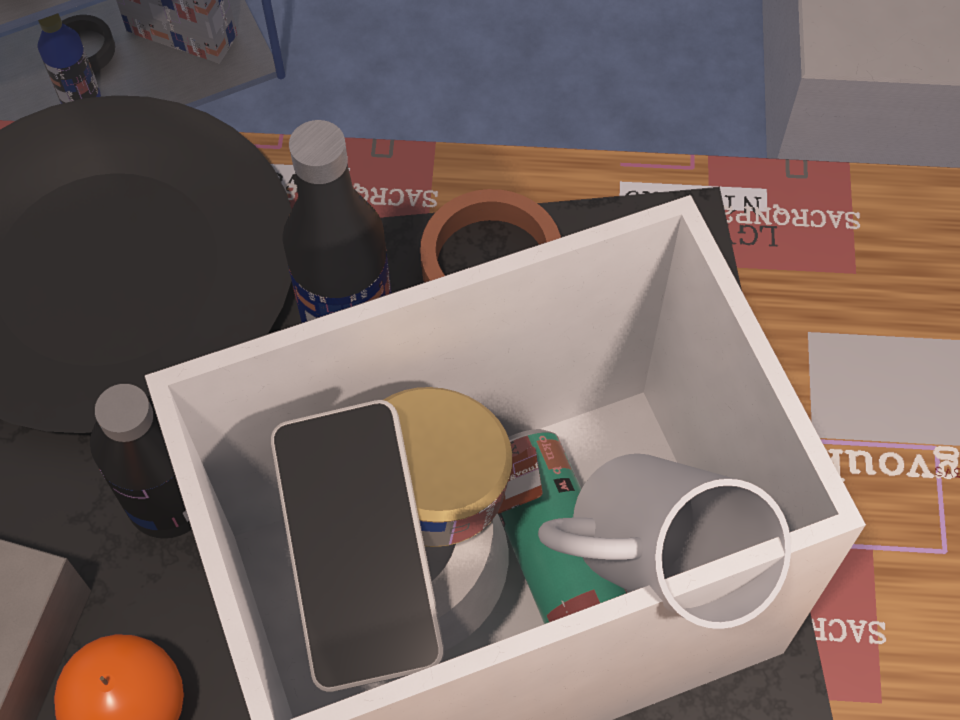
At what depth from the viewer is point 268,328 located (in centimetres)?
97.9

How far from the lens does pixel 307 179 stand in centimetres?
79.8

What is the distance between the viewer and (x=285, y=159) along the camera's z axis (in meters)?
1.066

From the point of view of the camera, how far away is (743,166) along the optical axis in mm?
1062

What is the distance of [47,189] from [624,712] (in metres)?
0.542

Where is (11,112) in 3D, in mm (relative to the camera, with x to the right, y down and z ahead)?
(-700, -370, 2206)

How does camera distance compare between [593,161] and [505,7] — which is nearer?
[593,161]

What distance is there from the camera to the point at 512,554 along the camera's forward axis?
0.925 m

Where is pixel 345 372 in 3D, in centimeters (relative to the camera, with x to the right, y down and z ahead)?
(-7.3, 0.7, 79.7)

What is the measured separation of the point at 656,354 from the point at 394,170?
26.0cm

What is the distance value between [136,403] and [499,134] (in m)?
1.437

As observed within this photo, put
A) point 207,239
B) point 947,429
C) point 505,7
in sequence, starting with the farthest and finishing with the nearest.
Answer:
point 505,7
point 207,239
point 947,429

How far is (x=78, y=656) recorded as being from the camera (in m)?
0.842

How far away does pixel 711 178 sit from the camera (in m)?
1.057

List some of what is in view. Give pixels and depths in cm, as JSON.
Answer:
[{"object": "plate", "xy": [128, 250], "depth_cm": 102.7}, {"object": "mug", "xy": [692, 539], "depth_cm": 78.4}]

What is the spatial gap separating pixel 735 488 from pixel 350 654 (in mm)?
209

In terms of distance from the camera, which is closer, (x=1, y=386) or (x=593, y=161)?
(x=1, y=386)

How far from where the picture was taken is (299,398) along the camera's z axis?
0.803 m
